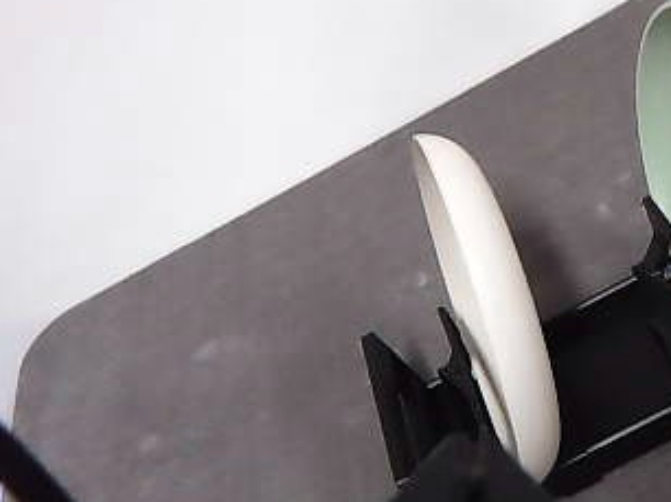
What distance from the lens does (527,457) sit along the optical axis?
0.482m

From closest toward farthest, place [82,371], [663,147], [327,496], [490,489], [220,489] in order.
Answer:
[490,489], [663,147], [327,496], [220,489], [82,371]

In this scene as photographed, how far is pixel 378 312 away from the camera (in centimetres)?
74.3

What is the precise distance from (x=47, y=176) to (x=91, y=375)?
0.173 metres

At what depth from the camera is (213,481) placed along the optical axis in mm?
713

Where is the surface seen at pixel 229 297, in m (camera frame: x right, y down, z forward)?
(-0.088, 0.039, 0.851)

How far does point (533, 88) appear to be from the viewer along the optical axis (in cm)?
83.2

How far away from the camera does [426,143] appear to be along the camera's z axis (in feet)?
1.617

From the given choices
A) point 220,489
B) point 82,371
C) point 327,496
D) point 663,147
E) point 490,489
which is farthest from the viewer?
point 82,371

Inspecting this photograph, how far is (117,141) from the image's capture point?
87.1cm

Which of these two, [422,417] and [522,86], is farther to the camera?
[522,86]

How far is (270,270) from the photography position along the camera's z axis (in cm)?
84.6

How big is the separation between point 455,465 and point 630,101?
2.256 ft

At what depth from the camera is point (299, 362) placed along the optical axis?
2.460ft

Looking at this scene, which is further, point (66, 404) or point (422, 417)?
point (66, 404)

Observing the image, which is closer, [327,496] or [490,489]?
[490,489]

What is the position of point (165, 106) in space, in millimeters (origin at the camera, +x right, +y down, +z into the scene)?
(-139, -120, 858)

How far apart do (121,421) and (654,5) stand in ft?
1.823

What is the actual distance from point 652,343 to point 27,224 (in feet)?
1.854

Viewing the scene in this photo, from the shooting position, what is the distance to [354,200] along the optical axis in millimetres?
854

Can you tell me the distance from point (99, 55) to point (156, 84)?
4.8cm

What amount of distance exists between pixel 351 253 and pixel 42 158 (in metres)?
0.274

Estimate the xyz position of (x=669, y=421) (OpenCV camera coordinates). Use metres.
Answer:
(0.185, 0.095, 0.533)
